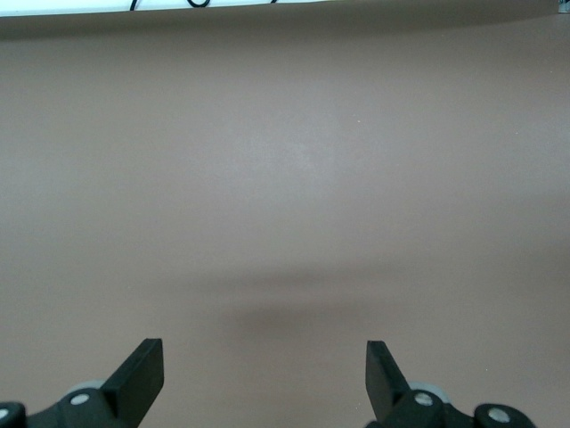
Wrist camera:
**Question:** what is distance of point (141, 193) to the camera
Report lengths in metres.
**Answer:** 0.563 m.

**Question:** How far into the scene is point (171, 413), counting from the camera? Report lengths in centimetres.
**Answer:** 58.1 cm.

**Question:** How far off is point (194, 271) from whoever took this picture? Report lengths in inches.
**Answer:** 22.4 in.

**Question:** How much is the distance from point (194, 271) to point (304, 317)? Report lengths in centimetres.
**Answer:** 19.6 cm.

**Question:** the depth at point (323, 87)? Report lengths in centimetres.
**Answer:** 55.5 cm.

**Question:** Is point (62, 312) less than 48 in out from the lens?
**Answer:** Yes.

